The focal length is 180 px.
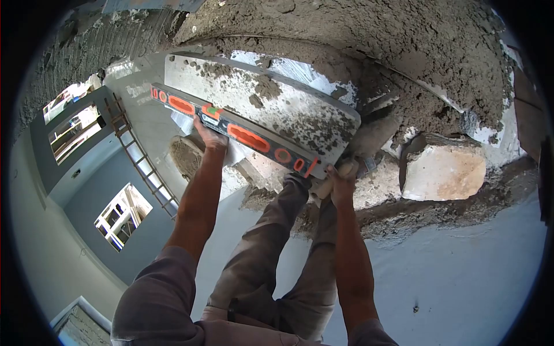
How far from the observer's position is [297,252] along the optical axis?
0.857m

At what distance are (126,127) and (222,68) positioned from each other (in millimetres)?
5467

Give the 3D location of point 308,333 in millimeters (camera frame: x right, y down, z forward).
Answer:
(67, 390, 323)

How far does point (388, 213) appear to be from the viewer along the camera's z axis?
0.701 meters

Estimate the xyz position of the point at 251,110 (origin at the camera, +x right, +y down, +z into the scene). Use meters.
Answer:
(-0.077, -0.176, 0.418)

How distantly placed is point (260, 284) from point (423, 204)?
706 mm

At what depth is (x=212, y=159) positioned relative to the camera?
41.2 centimetres

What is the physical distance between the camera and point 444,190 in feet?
1.276

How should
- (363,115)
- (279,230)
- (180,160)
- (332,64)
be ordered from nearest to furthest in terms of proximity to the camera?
1. (332,64)
2. (363,115)
3. (279,230)
4. (180,160)

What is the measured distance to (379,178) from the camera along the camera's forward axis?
2.358 ft

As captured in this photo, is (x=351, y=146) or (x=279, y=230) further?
(x=279, y=230)

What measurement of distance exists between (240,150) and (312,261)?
0.523 m

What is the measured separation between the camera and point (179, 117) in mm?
743

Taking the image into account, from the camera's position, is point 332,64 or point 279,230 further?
point 279,230

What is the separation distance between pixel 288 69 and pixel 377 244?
700 mm

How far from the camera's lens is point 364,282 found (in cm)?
29.8

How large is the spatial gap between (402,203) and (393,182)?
0.114m

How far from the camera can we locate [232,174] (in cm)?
287.5

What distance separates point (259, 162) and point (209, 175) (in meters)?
0.420

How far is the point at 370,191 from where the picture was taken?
2.534 feet

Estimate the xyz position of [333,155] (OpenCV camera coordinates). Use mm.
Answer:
(127, -61, 422)

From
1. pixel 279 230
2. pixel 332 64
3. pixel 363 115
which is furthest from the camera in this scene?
pixel 279 230
